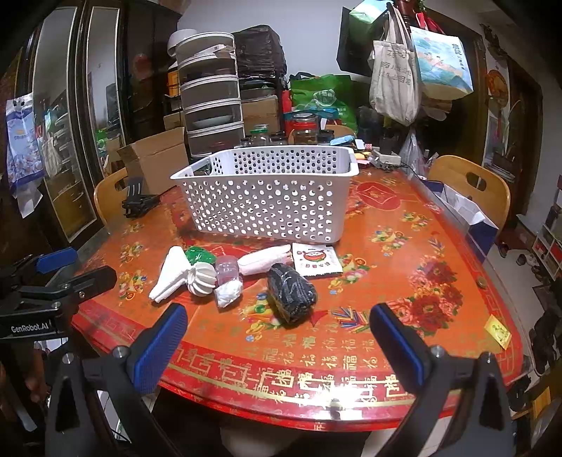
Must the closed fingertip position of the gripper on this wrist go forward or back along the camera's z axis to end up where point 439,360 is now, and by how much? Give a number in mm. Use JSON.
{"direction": "back", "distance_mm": 74}

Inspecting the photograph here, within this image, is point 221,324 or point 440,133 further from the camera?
point 440,133

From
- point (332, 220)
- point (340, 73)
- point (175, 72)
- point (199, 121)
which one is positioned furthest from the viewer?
point (340, 73)

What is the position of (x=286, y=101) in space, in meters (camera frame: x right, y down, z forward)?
(0.051, -0.851, 1.112)

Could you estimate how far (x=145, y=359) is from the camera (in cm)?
6.3

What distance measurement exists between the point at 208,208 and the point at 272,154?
0.693 feet

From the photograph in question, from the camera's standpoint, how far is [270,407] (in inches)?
6.16

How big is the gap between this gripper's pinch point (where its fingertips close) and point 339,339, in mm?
125

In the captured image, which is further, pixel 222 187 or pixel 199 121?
pixel 199 121

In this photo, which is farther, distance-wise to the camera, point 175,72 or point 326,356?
point 175,72

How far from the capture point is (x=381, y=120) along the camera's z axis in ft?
3.436

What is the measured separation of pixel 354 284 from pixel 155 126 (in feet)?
4.756

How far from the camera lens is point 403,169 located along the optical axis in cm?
68.5

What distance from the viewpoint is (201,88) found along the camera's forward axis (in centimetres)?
61.1

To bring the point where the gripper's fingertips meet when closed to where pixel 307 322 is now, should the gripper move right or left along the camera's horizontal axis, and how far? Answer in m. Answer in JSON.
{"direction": "right", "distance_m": 0.032}

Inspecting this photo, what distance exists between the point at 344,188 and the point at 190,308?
0.260 m

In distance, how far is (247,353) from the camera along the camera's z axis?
20.7cm

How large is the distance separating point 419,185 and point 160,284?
0.709 meters

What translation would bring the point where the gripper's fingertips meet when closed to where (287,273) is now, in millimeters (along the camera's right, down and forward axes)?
(9, -1, 113)

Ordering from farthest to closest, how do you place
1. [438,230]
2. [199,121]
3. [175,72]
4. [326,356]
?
[175,72], [199,121], [438,230], [326,356]

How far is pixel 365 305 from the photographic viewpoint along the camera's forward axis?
9.58 inches

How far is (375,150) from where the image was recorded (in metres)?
0.766

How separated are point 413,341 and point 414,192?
0.573 metres

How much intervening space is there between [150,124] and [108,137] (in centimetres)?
66.5

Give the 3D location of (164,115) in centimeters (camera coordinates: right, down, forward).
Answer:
(-74.2, -82.6, 109.4)

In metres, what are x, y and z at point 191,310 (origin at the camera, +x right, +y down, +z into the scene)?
(-0.115, 0.091, 0.258)

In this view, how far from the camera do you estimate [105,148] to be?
1300 millimetres
